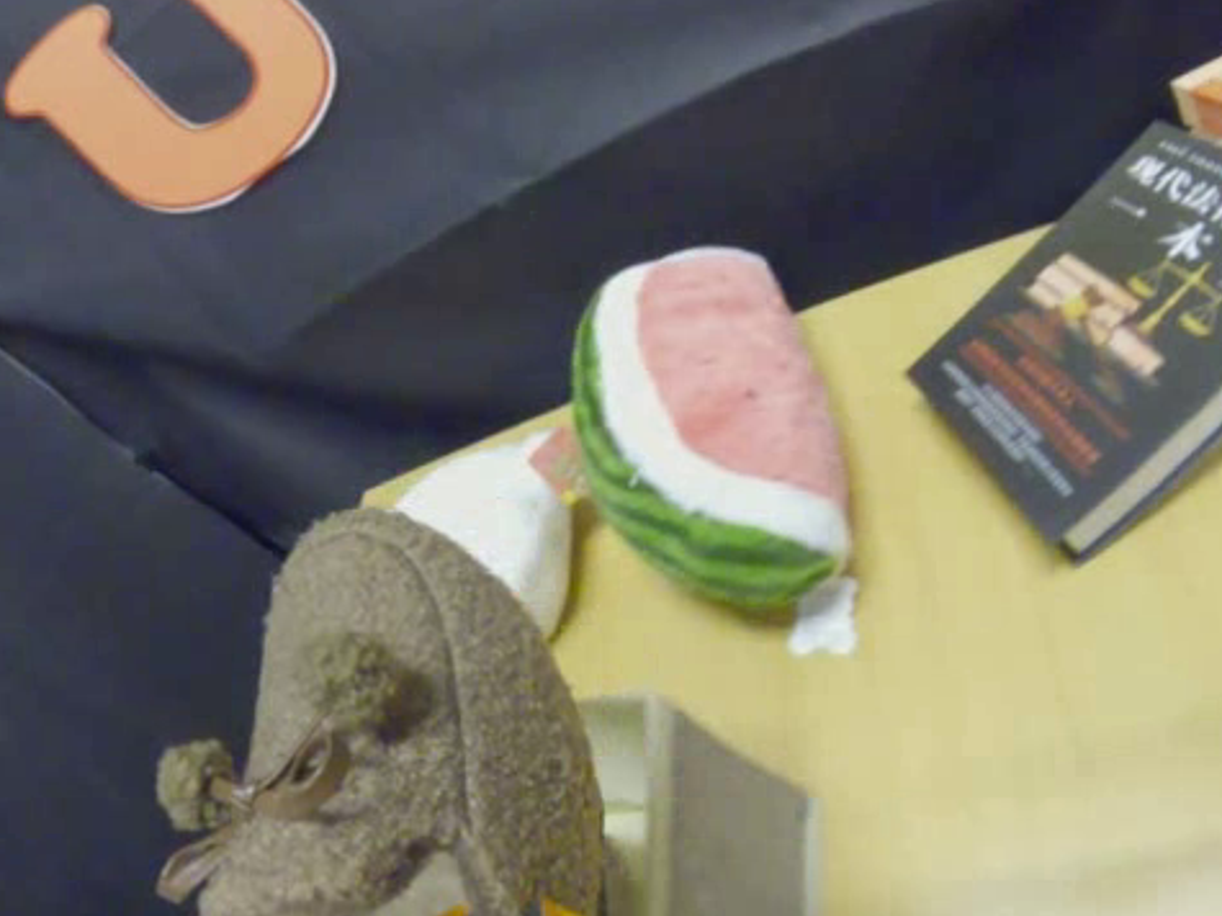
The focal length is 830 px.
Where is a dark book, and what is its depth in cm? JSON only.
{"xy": [1176, 289], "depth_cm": 32.7}
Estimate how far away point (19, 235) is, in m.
0.744
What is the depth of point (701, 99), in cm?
59.1
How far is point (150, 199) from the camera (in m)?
0.719
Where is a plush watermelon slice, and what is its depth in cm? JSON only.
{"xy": [708, 436], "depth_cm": 43.8}
